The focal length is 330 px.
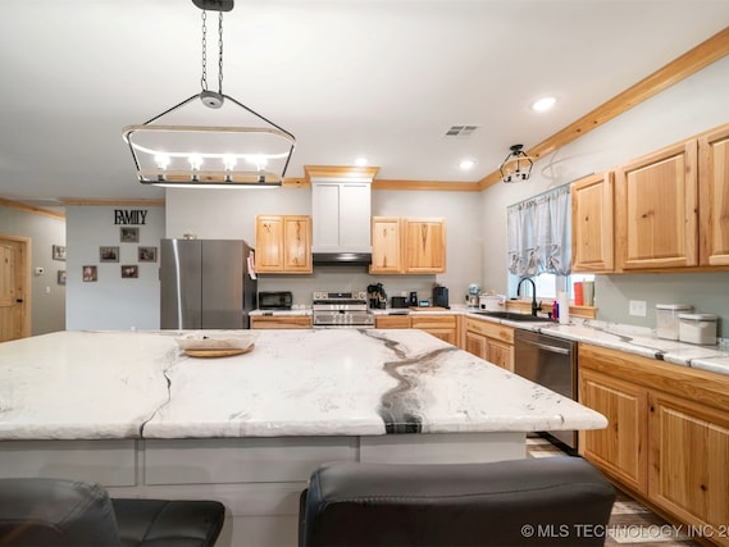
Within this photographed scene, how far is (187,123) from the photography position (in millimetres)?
2735

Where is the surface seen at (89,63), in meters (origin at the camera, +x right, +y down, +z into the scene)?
(-1.76, -1.34, 1.97)

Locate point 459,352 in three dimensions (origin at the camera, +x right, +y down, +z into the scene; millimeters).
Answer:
(437, 372, 1556)

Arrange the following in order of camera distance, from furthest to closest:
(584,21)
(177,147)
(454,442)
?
(177,147), (584,21), (454,442)

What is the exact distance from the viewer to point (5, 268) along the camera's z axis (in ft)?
17.4

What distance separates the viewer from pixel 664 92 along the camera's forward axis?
2.33 meters

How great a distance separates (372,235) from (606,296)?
8.06 feet

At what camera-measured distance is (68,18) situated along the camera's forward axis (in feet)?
5.40

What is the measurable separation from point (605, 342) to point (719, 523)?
2.91ft

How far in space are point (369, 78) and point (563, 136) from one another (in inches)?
80.9

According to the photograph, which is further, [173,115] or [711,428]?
[173,115]

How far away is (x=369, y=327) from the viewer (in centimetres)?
386

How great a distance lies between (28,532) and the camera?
38 cm

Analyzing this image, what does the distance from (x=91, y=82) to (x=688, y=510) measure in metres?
4.26

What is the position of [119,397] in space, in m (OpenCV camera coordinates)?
(-0.72, 0.36, 0.91)

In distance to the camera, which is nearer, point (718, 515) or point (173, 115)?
point (718, 515)

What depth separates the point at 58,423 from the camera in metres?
0.75

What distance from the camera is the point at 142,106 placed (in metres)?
2.48

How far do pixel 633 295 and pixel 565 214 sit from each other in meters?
0.98

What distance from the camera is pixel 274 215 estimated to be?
4109 millimetres

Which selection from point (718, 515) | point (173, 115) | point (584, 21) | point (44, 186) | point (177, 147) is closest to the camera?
point (718, 515)

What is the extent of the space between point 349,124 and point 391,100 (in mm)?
506
